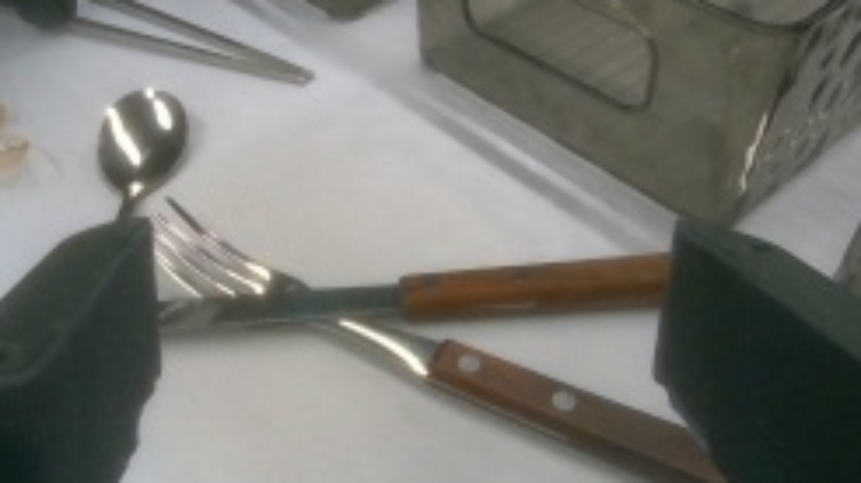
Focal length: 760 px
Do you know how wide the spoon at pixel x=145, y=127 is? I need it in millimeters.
roughly 41 millimeters
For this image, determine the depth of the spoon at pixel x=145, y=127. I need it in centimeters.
roughly 30.2 centimeters
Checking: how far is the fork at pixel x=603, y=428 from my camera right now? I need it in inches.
roughly 7.5 inches
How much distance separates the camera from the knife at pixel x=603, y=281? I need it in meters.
roughly 0.225 meters
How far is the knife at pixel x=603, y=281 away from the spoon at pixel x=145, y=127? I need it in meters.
roughly 0.182 meters
